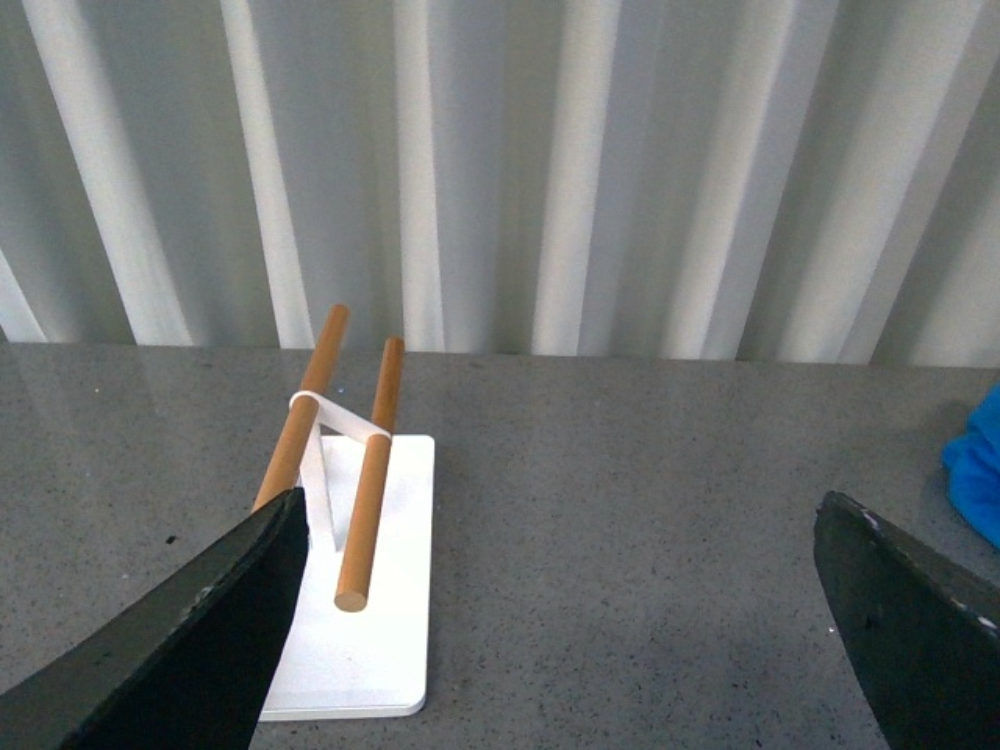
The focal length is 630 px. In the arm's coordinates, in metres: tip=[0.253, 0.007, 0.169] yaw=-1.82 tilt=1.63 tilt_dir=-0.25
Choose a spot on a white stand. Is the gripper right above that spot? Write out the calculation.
White stand: at (352, 664)
Going straight down, the gripper lands: below the image
Gap right in the image ≈ -0.089 m
Gap up in the image ≈ 0.174 m
Image right, in the arm's axes = (cos(yaw), sin(yaw)) = (cos(-1.82), sin(-1.82)) = (-0.247, -0.969)
Image up, in the arm's axes = (-sin(yaw), cos(yaw)) = (0.969, -0.247)
Move = gap right × image right + gap up × image up = -0.089 × (-0.247, -0.969) + 0.174 × (0.969, -0.247) = (0.191, 0.043) m
Goal = tip + move = (0.253, 0.007) + (0.191, 0.043) = (0.444, 0.050) m
Distance to move = √(0.191² + 0.043²) = 0.196 m
Lined up (within 0.02 m)? 0.196 ≥ 0.02, so no
